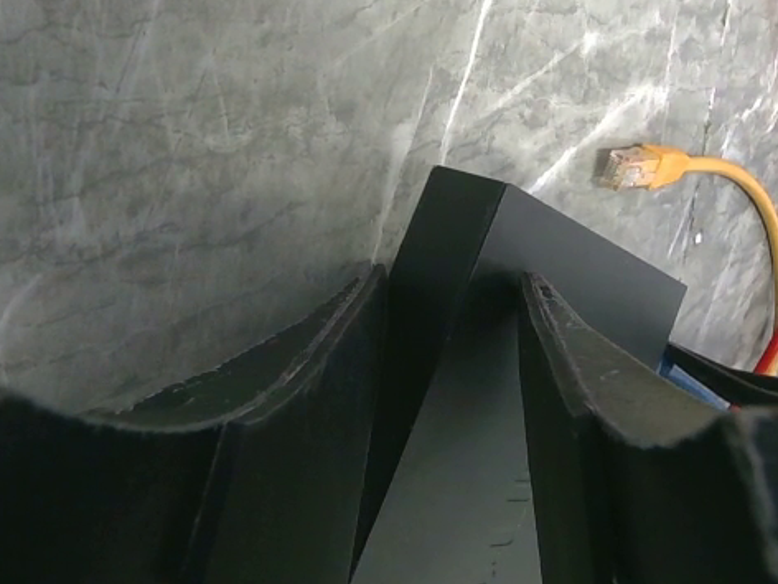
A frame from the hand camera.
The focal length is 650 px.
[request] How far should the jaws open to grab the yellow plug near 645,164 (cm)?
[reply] 1.4 cm
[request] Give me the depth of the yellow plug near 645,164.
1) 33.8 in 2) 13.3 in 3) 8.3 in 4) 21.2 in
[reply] 3
